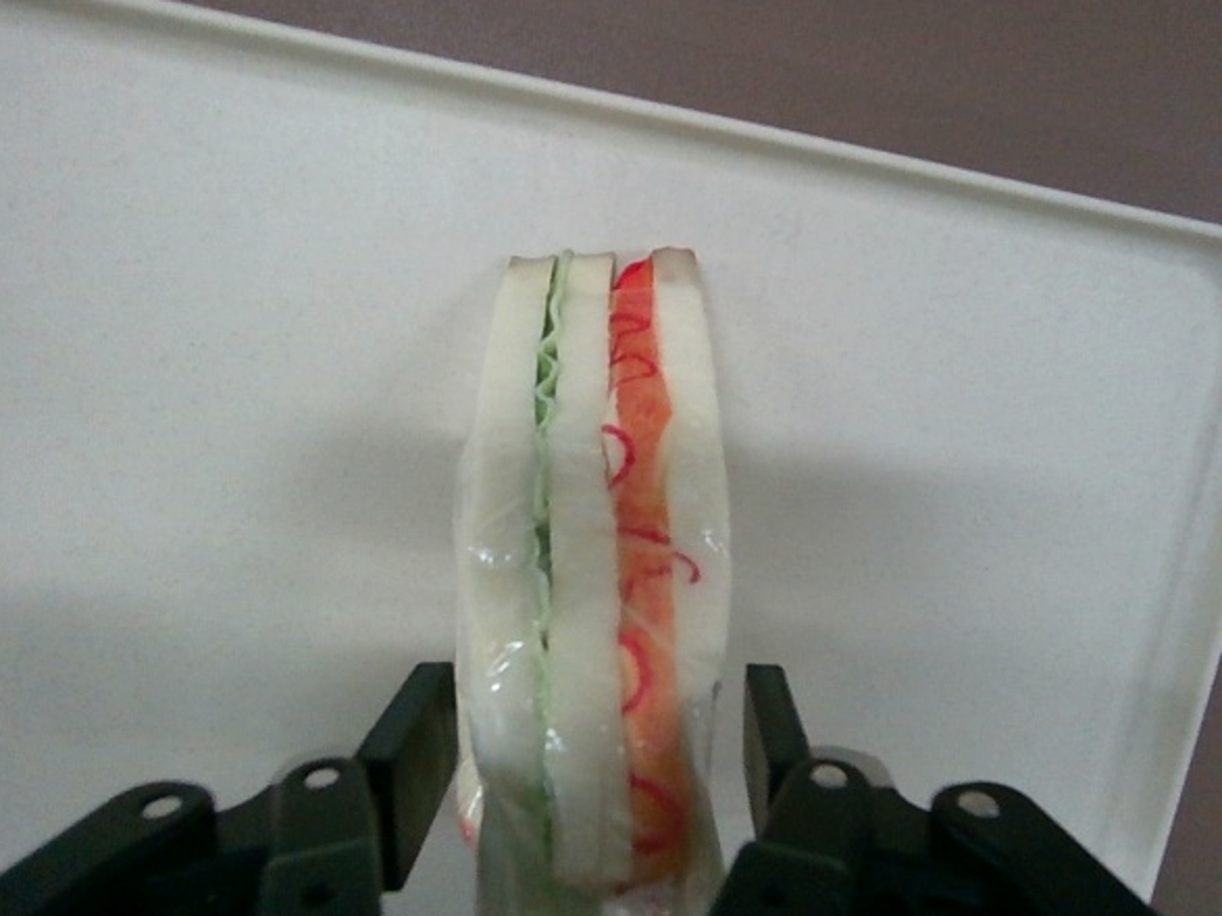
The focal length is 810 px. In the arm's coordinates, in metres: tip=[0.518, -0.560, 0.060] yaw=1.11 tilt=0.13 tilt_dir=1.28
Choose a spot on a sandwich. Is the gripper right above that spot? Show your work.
Sandwich: pixel (598, 556)
Going straight down, the gripper lands at: (603, 698)
Gap right in the picture ≈ -0.002 m
Gap up in the picture ≈ 0.035 m
Picture right, in the arm's axes = (cos(yaw), sin(yaw)) = (cos(1.11), sin(1.11)) = (0.445, 0.896)
Picture up, in the arm's axes = (-sin(yaw), cos(yaw)) = (-0.896, 0.445)
Move = gap right × picture right + gap up × picture up = -0.002 × (0.445, 0.896) + 0.035 × (-0.896, 0.445) = (-0.032, 0.014) m
Goal = tip + move = (0.518, -0.560) + (-0.032, 0.014) = (0.486, -0.546) m
Length of the move = √((-0.032)² + 0.014²) = 0.035 m
Lined up (within 0.02 m)? 0.035 ≥ 0.02, so no
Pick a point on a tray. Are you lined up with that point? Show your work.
Tray: pixel (244, 304)
Going straight down, the gripper lands at: (603, 698)
Gap right in the picture ≈ -0.082 m
Gap up in the picture ≈ 0.081 m
Picture right, in the arm's axes = (cos(yaw), sin(yaw)) = (cos(1.11), sin(1.11)) = (0.445, 0.896)
Picture up, in the arm's axes = (-sin(yaw), cos(yaw)) = (-0.896, 0.445)
Move = gap right × picture right + gap up × picture up = -0.082 × (0.445, 0.896) + 0.081 × (-0.896, 0.445) = (-0.109, -0.037) m
Goal = tip + move = (0.518, -0.560) + (-0.109, -0.037) = (0.409, -0.597) m
Length of the move = √((-0.109)² + (-0.037)²) = 0.115 m
Lined up (within 0.02 m)? 0.115 ≥ 0.02, so no
